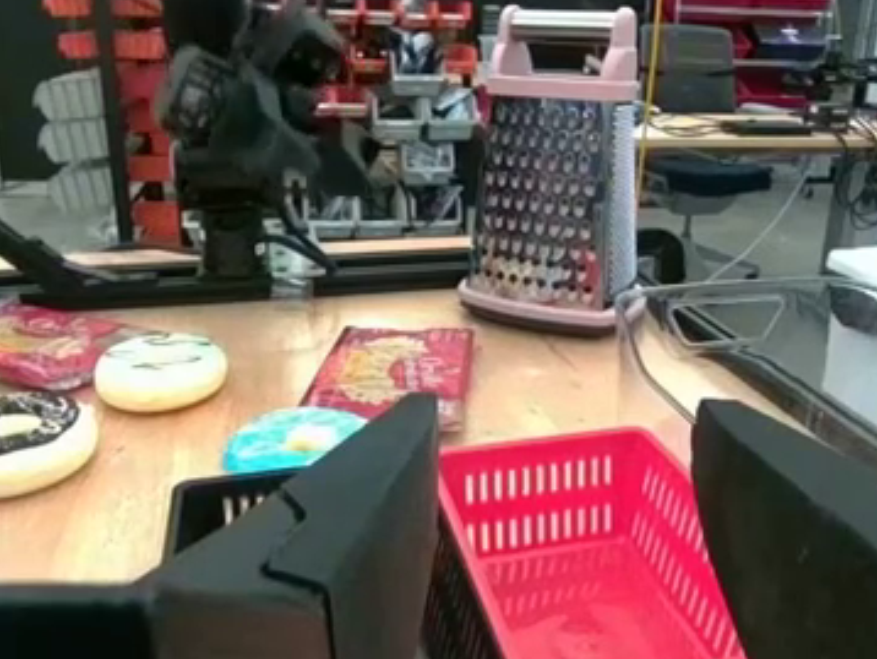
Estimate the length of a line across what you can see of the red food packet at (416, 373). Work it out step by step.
Actual size ≈ 11.0 cm
Edge pixels: (325, 361), (468, 381)
Size in pixels = √((468 - 325)² + (381 - 361)²) = 144 px
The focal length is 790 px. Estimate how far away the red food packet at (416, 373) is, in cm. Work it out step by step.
Distance from the camera = focal length · actual size / size in pixels = 790 · 11.0 / 144 = 60.3 cm
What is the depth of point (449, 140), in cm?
234.2
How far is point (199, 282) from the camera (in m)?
0.71
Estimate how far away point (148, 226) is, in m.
2.62
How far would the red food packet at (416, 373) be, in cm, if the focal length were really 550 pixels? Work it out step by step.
Distance from the camera = focal length · actual size / size in pixels = 550 · 11.0 / 144 = 42.0 cm
